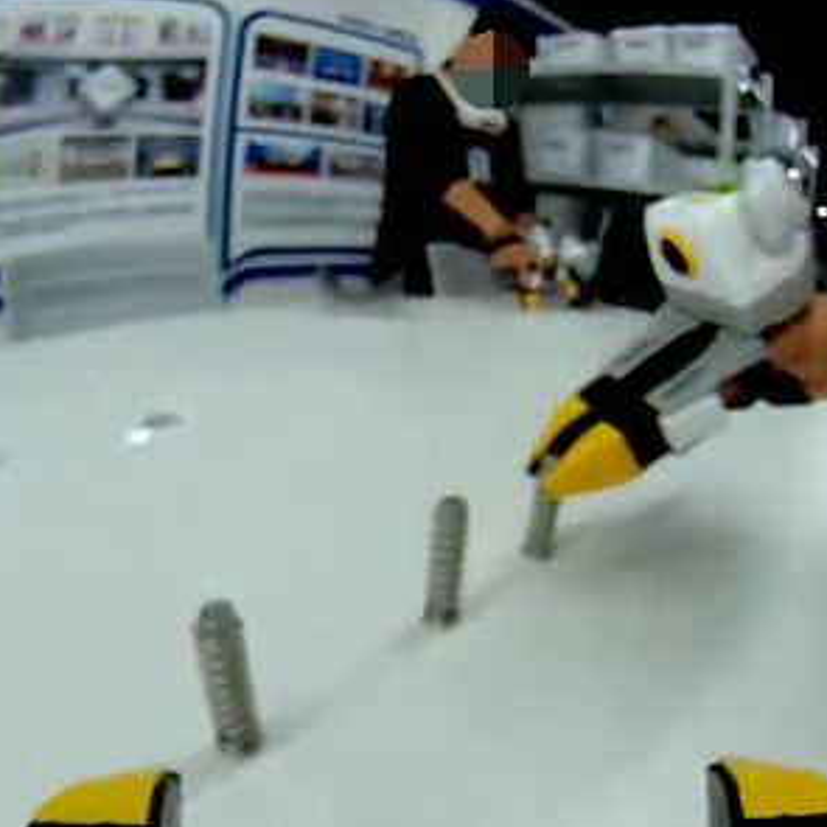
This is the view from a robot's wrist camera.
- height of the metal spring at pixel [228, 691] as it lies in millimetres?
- Its top is 58 mm up.
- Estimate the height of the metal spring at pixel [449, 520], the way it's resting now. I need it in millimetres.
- I'd say 56 mm.
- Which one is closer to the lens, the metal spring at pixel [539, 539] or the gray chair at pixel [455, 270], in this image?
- The metal spring is closer to the camera.
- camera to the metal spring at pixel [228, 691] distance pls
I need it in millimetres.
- The depth is 169 mm.
